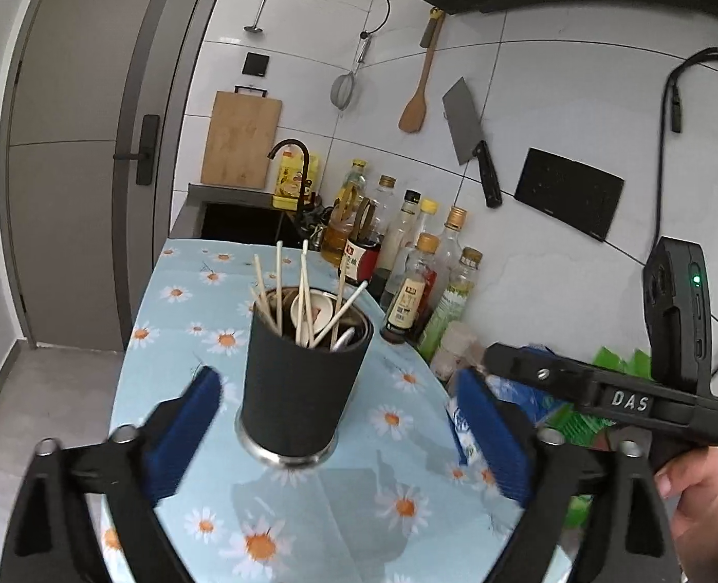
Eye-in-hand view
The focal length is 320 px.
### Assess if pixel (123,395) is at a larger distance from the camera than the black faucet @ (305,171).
no

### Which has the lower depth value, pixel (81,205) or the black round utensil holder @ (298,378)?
The black round utensil holder @ (298,378), I think.

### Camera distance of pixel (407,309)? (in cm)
It's roughly 53.9 cm from the lens.

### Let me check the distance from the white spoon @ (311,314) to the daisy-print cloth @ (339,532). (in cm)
Around 22.6 cm.

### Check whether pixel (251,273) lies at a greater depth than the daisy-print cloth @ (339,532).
yes

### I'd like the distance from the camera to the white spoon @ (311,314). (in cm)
32.3 cm from the camera.

